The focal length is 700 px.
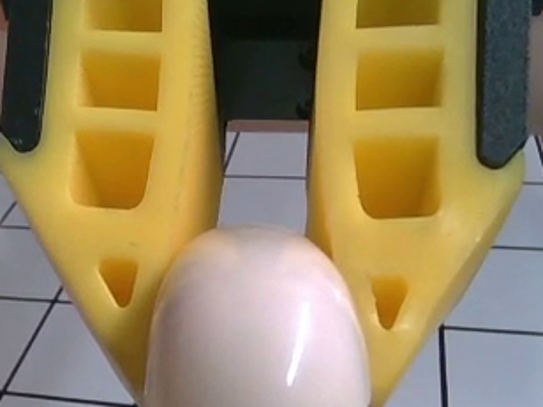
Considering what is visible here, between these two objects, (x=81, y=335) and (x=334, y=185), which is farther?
(x=81, y=335)

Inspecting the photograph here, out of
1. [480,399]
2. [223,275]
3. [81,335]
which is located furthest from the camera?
[81,335]

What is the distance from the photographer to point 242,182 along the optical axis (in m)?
0.690

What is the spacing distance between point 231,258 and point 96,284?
0.025 m

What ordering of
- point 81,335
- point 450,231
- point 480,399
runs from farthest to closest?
point 81,335 → point 480,399 → point 450,231

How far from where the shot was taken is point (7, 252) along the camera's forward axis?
60.9cm

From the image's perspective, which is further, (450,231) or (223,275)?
(450,231)

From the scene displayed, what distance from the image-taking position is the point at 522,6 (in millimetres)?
94

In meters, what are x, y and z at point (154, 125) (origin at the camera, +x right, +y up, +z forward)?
(-0.015, 0.010, 0.092)

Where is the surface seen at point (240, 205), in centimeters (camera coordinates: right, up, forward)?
(-2.9, -0.3, 65.3)

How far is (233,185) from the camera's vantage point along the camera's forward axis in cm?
68.3

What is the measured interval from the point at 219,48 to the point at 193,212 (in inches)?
2.15

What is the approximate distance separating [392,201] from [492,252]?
505 millimetres

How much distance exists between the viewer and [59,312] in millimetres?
537

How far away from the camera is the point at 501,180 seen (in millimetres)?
90

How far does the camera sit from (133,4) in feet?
0.335

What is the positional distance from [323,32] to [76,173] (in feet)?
0.123

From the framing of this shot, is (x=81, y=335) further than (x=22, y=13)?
Yes

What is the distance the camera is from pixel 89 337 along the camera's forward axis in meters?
0.512

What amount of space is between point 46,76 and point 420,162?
5.1 cm

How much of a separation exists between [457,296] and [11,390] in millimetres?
447

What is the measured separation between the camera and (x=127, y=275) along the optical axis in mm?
88

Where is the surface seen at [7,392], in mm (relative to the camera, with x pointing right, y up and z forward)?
(-187, -133, 467)
